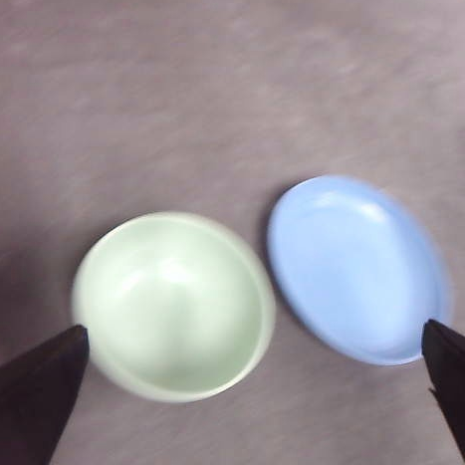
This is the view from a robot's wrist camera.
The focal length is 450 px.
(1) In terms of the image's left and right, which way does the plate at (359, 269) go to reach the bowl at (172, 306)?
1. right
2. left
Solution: 2. left
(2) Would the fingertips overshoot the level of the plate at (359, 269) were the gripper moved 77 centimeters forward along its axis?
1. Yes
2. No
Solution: 1. Yes
